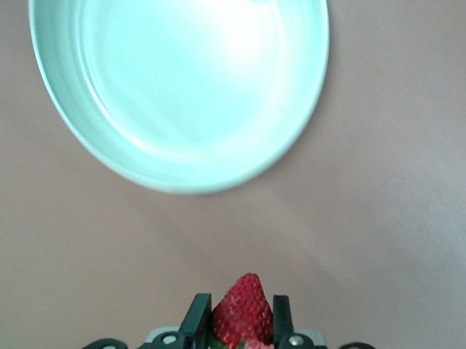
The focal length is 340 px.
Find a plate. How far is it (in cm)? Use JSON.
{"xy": [188, 85], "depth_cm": 24.1}
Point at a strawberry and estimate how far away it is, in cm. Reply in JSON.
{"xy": [240, 334], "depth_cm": 14.5}
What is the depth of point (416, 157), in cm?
24.1
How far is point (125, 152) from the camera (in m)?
0.253
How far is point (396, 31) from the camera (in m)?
0.217
